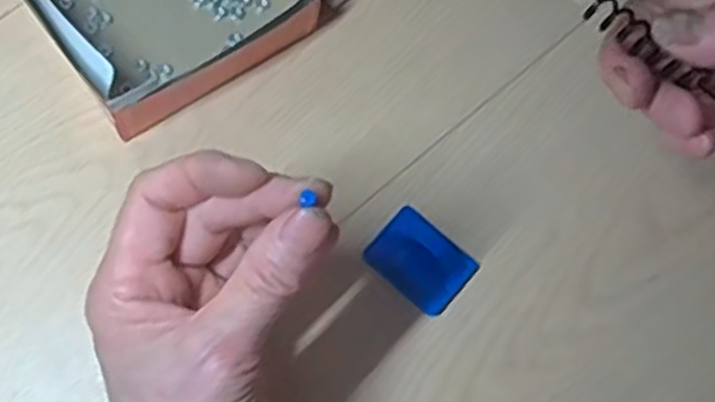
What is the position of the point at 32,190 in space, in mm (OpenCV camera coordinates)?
(-157, -5, 383)

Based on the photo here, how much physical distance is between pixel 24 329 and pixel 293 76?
179mm

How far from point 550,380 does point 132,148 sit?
22.6 centimetres

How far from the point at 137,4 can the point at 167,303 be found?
0.633ft

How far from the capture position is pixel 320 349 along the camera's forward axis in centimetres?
37.7

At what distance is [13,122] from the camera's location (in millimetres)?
393

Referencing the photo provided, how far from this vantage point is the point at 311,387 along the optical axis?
0.372 m

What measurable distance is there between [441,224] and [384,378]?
0.258ft

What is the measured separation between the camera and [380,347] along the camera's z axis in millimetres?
383

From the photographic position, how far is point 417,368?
382 mm

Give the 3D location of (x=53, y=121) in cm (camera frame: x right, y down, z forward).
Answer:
(-15.1, -4.0, 39.5)

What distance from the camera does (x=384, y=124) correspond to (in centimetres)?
40.9

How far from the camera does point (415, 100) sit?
1.362ft

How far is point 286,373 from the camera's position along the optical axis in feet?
1.213

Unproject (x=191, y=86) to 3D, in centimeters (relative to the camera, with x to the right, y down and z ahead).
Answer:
(-8.4, -5.7, 40.7)

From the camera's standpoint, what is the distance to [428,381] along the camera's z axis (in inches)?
15.00

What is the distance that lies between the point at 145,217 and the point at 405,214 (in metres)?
0.146

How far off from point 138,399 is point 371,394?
0.426 feet
